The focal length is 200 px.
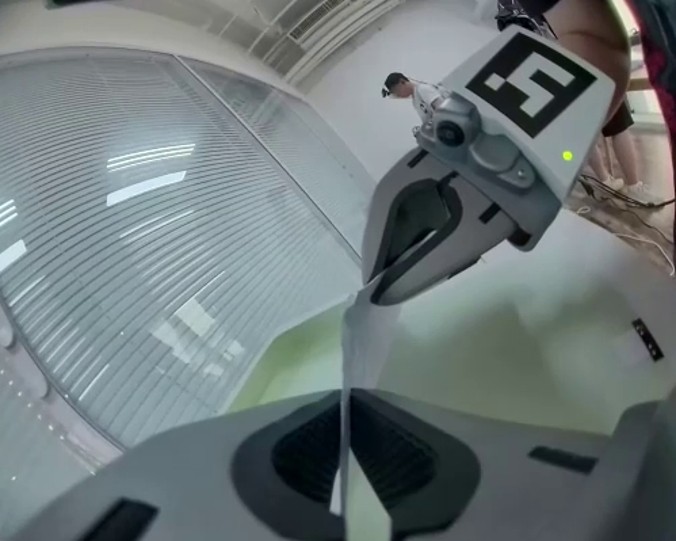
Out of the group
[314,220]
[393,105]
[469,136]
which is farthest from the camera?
[393,105]

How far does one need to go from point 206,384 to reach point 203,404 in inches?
1.41

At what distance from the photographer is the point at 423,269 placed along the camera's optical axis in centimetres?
12.6

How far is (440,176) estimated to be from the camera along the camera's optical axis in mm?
126

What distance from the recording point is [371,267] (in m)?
0.147

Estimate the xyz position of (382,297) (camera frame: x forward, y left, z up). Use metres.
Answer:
(0.141, -0.032, -0.019)

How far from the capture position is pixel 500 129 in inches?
3.65

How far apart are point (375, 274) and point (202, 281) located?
39.0 centimetres

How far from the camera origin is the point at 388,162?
2.448 m

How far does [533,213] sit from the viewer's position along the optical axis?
0.096 meters

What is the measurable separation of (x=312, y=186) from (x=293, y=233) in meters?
0.411

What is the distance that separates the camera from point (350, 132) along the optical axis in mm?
2414

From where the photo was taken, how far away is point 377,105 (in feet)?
7.225

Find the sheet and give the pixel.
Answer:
(358, 347)

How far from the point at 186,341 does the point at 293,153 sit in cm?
105.2

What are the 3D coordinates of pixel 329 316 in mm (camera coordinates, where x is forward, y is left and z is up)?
(294, 12, -67)

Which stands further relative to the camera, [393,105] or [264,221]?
[393,105]

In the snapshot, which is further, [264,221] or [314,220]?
[314,220]
